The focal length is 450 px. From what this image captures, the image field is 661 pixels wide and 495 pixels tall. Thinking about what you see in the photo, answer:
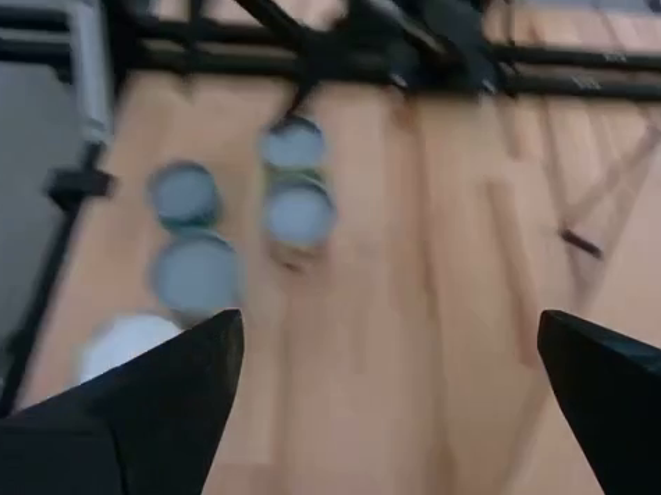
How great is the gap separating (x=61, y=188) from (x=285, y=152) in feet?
0.718

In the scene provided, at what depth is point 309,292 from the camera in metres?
0.410

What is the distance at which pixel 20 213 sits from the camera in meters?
1.388

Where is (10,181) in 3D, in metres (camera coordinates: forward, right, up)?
(1.444, -0.984, 0.204)

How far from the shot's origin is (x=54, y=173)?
1.485 ft

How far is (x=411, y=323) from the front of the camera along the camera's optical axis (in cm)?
39.8

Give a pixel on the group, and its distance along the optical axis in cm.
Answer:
(298, 216), 38.5 cm

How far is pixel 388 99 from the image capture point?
1.739 ft

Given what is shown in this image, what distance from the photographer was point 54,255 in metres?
0.420

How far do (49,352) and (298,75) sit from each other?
1.239 ft

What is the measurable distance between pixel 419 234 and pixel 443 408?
164 millimetres

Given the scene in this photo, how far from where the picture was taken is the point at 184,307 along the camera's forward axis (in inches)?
12.54

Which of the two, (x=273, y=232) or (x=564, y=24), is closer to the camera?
(x=273, y=232)

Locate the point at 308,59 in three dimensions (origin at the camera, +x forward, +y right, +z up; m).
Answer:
(0.515, -0.025, 0.213)

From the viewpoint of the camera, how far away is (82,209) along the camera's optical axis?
0.444 meters

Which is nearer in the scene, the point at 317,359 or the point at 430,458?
the point at 430,458

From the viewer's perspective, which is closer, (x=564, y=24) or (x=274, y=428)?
(x=274, y=428)

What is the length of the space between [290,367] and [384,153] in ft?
0.817
